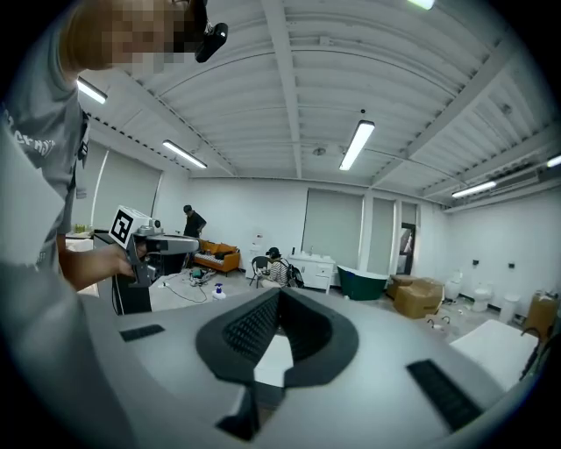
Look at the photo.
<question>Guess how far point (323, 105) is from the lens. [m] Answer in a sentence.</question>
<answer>It's roughly 1.26m from the lens.</answer>
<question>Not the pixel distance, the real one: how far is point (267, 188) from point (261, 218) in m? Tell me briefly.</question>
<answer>Looks like 0.85m.</answer>
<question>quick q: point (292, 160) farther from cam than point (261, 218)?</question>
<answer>no</answer>
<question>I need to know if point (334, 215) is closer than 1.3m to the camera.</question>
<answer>no</answer>
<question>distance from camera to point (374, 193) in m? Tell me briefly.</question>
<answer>3.06m.</answer>
